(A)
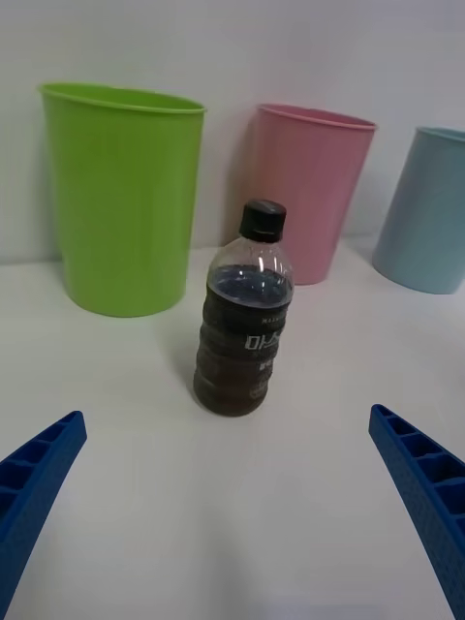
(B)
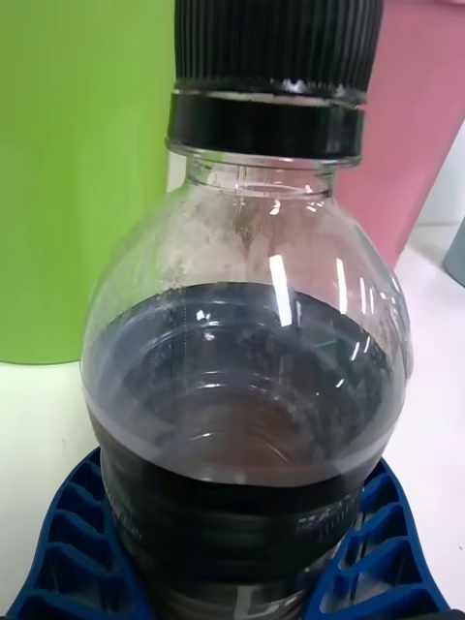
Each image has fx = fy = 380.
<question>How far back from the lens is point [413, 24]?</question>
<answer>22.8 cm</answer>
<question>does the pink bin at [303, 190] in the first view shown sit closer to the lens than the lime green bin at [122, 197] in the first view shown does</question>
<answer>no</answer>
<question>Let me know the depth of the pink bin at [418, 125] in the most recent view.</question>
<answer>26.3 cm</answer>
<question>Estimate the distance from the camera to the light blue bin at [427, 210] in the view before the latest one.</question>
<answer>55.6 cm</answer>
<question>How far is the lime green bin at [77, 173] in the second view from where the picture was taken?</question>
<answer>17.9 cm</answer>
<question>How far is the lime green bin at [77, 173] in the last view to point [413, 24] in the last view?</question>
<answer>21.8 cm</answer>
